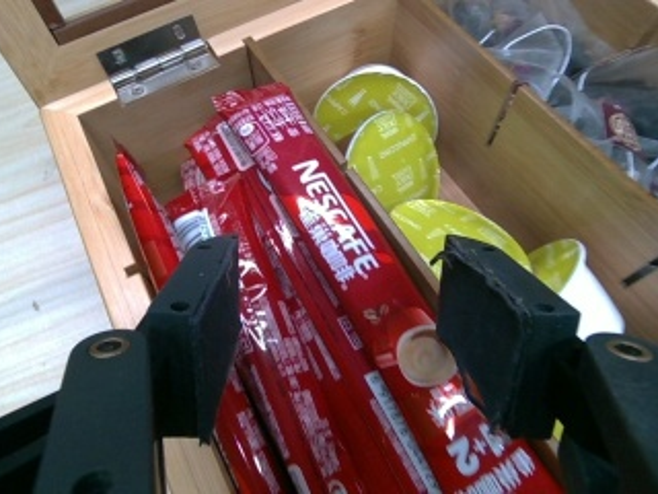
| nearer the camera, the red coffee sticks or the metal hinge | the red coffee sticks |
